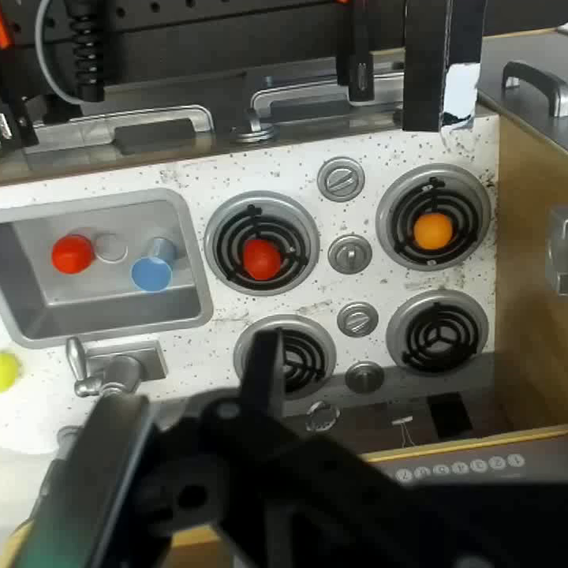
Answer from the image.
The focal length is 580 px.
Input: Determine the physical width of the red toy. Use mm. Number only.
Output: 47
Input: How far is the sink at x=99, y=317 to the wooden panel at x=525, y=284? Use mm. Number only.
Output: 525
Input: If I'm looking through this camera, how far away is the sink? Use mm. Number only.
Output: 745
